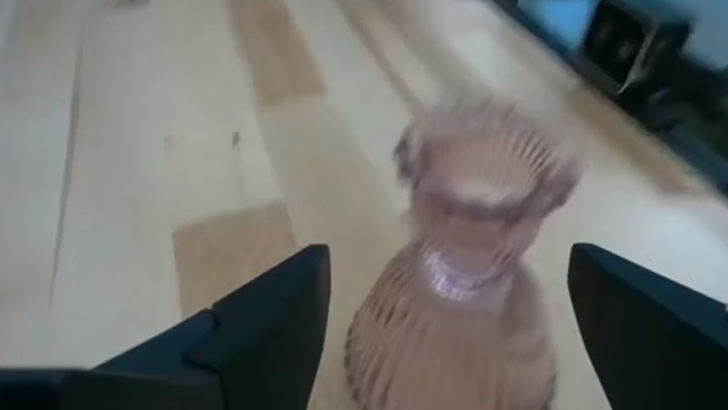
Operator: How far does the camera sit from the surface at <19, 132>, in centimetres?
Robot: approx. 26.9 centimetres
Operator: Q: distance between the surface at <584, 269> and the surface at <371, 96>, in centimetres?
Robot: approx. 20.4 centimetres
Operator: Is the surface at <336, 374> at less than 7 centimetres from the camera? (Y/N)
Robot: N
